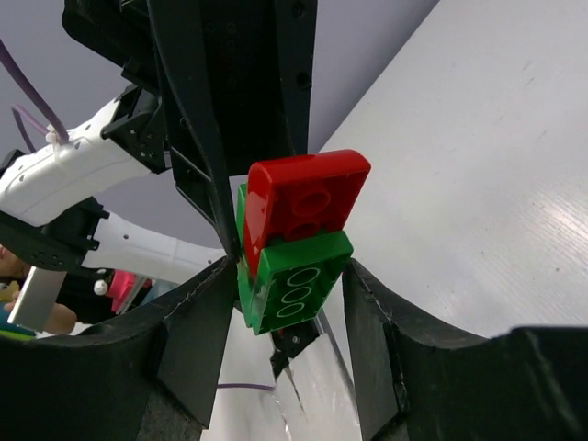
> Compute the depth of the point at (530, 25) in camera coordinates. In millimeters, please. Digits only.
473
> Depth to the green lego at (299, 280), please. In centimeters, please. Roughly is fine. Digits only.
13
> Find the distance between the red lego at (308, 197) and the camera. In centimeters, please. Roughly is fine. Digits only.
11
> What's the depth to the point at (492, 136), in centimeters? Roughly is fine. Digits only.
46
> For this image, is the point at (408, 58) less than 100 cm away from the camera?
Yep
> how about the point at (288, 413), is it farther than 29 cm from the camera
Yep
